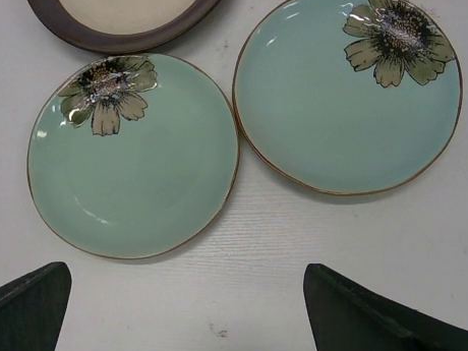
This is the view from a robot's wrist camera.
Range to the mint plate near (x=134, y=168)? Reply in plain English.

The mint plate near (x=134, y=168) has a depth from the camera of 373 millimeters.

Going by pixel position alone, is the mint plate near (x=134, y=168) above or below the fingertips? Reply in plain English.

The mint plate near (x=134, y=168) appears above the fingertips in the image.

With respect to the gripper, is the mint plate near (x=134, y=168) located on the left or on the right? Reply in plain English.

For alignment with the mint plate near (x=134, y=168), the direction of travel is left.

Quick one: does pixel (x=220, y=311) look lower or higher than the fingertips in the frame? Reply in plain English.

Pixel (x=220, y=311) is lower in the frame.

